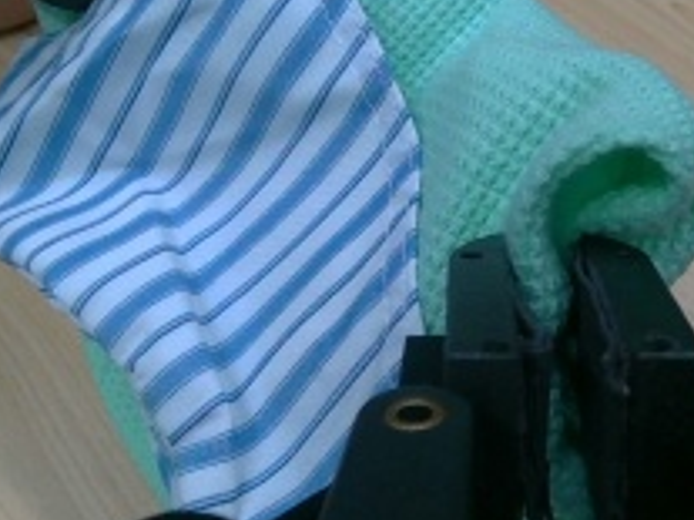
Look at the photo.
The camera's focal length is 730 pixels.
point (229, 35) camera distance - 0.132 metres.
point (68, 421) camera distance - 0.233 metres.
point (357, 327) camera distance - 0.124 metres.
